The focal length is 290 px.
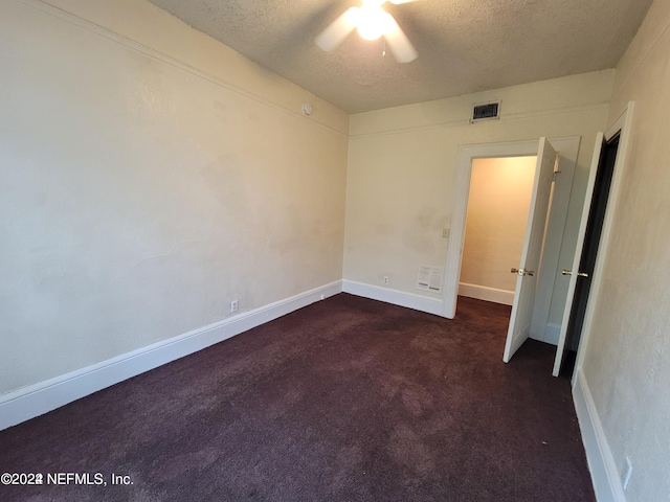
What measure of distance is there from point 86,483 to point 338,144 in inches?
159

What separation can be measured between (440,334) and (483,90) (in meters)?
2.80

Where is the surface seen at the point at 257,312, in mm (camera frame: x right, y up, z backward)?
(-880, -691, -3230)

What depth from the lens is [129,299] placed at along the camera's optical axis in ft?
7.16

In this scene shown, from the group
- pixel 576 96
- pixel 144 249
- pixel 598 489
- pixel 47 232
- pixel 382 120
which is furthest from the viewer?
pixel 382 120

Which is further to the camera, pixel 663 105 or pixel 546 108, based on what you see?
pixel 546 108

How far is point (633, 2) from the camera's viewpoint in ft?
5.80

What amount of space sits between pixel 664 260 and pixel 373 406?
5.81 ft

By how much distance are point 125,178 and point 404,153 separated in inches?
124

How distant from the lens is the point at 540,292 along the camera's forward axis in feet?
10.4

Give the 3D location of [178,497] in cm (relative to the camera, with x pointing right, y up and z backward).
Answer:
(-75, -119, -138)

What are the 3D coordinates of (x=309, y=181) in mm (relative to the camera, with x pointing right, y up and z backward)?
(-332, 902, -3707)

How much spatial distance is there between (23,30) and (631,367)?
3.61 meters

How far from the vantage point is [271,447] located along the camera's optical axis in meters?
1.68

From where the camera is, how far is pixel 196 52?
2.35 m

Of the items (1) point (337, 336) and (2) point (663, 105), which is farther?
(1) point (337, 336)

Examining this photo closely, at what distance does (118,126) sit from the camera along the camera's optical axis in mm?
1989

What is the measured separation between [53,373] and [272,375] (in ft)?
4.71

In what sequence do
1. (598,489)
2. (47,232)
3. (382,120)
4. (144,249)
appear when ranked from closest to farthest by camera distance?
1. (598,489)
2. (47,232)
3. (144,249)
4. (382,120)

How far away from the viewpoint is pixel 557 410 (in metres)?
2.08

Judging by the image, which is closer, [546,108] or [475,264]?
[546,108]

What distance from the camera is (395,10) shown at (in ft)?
6.39

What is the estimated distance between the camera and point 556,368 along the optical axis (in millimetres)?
2490
